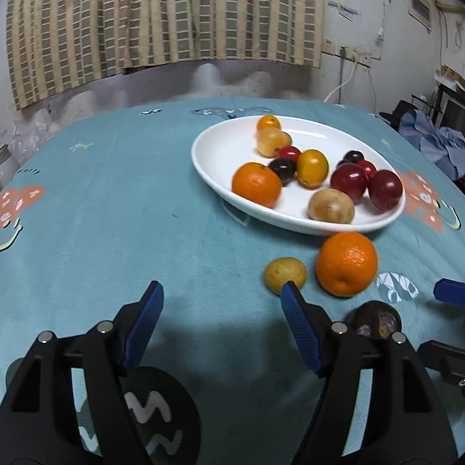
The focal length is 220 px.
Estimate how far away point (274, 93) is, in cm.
88.6
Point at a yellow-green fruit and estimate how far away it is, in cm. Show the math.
Pixel: (284, 270)
Edges: (263, 280), (306, 269)
Apparent size = √((306 - 263)² + (280 - 269)²) = 44 px
Actual size ≈ 2.9 cm
Distance = focal length · actual size / apparent size = 220 · 2.9 / 44 = 14.5 cm
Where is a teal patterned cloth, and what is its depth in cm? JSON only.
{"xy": [113, 207], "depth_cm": 20.7}
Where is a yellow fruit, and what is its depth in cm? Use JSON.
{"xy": [311, 164], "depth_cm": 20.5}
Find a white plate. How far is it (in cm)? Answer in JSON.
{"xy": [226, 146], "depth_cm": 27.6}
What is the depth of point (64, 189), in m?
0.23
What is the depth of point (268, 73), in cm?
81.5
